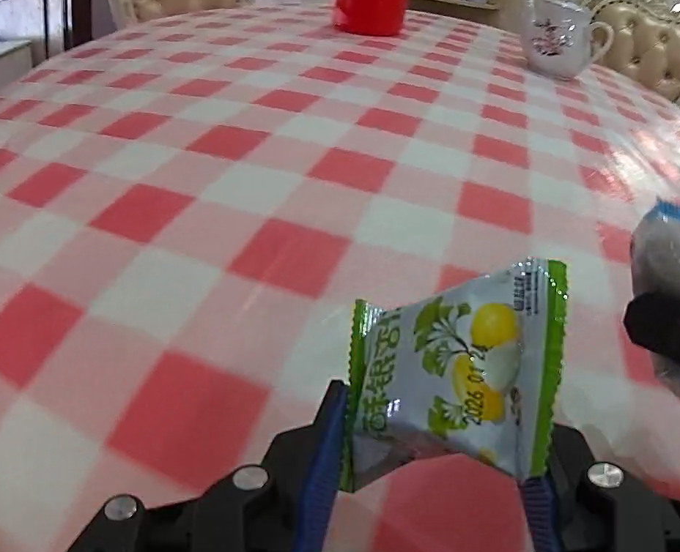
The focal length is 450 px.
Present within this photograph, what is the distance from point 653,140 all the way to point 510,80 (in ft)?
0.801

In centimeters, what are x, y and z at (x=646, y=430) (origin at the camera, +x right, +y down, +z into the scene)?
(14.7, 7.8, 17.5)

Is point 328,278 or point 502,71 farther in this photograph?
point 502,71

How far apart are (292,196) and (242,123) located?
139 millimetres

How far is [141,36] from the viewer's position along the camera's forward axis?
0.711 meters

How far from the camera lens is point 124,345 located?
0.200m

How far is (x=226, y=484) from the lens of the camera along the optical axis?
80mm

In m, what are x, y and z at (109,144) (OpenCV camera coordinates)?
(-0.212, -0.115, 0.357)

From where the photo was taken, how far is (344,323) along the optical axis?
0.726 feet

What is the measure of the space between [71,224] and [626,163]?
0.545 m

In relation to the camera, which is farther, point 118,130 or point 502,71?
point 502,71

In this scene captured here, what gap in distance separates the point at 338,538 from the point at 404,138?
0.344 m

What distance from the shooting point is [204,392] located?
0.185m

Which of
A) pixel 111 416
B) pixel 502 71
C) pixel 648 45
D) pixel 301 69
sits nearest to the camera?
pixel 111 416

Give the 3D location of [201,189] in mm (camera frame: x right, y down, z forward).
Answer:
(-100, -60, 306)

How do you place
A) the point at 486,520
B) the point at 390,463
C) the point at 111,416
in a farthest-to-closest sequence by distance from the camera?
the point at 111,416 → the point at 486,520 → the point at 390,463

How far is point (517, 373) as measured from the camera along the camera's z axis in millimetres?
92

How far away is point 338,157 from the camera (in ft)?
1.173

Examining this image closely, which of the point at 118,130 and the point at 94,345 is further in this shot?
the point at 118,130

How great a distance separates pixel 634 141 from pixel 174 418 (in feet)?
2.042

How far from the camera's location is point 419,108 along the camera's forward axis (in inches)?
18.34

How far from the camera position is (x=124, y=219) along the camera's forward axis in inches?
10.82

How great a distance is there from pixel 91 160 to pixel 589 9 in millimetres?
1642
